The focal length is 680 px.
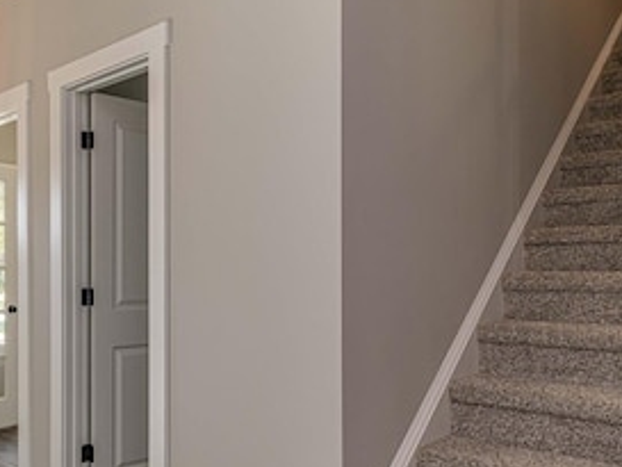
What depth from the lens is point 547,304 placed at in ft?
9.47

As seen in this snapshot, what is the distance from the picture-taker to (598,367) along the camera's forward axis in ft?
8.47

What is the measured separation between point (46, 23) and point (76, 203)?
0.88m

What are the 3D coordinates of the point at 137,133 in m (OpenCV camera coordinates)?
(-0.84, -0.48, 3.21)

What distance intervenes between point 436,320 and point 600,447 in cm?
61

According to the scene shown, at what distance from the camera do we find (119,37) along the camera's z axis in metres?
2.69

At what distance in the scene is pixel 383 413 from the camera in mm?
2187

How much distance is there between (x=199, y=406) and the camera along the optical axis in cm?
235

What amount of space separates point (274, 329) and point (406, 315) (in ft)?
1.47

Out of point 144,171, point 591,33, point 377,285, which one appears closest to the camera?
point 377,285

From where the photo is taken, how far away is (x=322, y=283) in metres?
2.05

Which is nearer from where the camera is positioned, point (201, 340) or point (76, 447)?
point (201, 340)

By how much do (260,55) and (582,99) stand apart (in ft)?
7.11

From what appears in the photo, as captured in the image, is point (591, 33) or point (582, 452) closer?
point (582, 452)

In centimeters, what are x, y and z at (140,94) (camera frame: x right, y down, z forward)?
(-93, -75, 361)

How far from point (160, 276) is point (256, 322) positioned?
480 mm

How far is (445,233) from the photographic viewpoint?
101 inches

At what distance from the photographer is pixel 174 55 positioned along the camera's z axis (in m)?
2.49

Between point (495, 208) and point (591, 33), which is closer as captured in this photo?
point (495, 208)

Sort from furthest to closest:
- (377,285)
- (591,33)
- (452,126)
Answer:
1. (591,33)
2. (452,126)
3. (377,285)

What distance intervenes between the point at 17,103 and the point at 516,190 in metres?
2.31

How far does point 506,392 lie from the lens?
247 cm

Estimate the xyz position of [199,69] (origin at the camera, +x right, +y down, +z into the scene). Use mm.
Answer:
(-406, -578, 2411)
